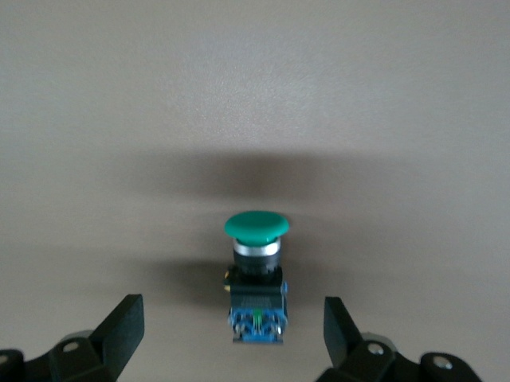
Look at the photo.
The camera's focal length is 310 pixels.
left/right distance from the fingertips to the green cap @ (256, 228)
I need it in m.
0.011 m to the right
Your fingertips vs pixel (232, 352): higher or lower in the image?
higher
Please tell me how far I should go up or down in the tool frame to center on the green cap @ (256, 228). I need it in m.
0.037 m up
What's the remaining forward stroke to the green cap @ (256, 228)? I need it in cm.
1.8 cm
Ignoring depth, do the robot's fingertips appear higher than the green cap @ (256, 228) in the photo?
no
